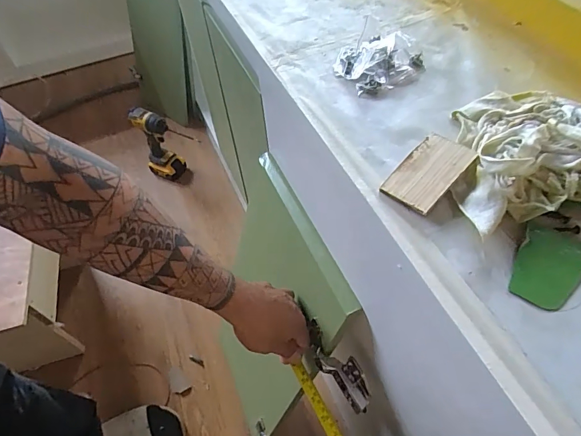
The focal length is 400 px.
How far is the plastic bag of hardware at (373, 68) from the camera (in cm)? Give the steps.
Opposite edges: (334, 75), (412, 45)
Actual size ~ 9.2 cm
Size in pixels = sqrt((412 - 334)**2 + (75 - 45)**2) = 84 px
Depth = focal length * actual size / size in pixels = 400 * 9.2 / 84 = 43.8 cm
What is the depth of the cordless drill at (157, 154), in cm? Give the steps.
Opposite edges: (130, 109), (176, 181)
Actual size ~ 28.3 cm
Size in pixels = sqrt((176 - 130)**2 + (181 - 109)**2) = 85 px
Depth = focal length * actual size / size in pixels = 400 * 28.3 / 85 = 133.2 cm
